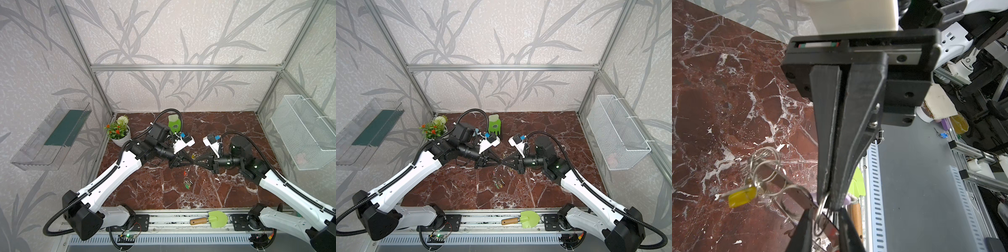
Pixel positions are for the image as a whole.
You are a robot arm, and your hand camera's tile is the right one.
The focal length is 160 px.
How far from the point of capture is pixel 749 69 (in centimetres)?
45.8

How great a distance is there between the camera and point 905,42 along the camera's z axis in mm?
101

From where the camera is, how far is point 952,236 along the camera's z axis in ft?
1.608

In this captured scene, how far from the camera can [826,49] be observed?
0.107 metres

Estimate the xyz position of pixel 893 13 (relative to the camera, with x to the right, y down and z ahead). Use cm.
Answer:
(3.2, -6.4, 10.1)

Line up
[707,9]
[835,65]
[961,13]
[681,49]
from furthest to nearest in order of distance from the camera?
[707,9], [681,49], [961,13], [835,65]

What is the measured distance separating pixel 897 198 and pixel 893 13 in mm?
467

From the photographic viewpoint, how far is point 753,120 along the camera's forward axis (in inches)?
15.32

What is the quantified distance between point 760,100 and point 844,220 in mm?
428

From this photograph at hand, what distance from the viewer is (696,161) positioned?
0.293m

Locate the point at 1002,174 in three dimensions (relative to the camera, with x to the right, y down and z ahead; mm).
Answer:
(766, 215, 827)

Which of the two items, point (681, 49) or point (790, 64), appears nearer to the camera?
point (790, 64)

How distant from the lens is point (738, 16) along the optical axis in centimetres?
57.0

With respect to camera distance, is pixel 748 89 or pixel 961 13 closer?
pixel 961 13

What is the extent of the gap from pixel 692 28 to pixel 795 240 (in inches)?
25.54

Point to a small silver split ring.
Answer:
[822,206]

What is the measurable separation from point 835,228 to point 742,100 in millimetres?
429

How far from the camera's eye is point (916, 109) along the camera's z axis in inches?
5.21
